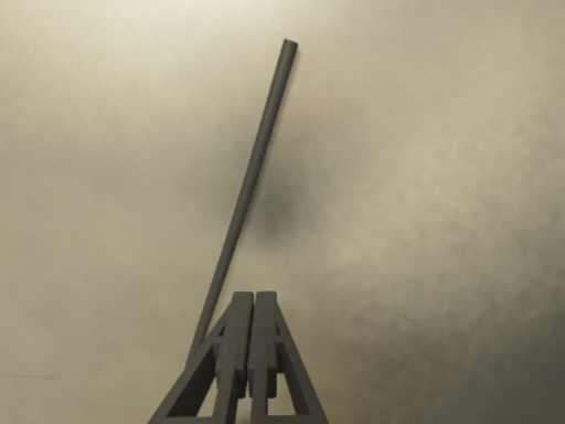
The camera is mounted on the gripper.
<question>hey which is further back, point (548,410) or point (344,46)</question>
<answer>point (548,410)</answer>
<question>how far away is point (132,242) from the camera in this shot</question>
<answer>about 0.154 m</answer>
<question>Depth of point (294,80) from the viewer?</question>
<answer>about 0.128 m</answer>
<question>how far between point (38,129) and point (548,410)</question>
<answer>about 0.304 m</answer>
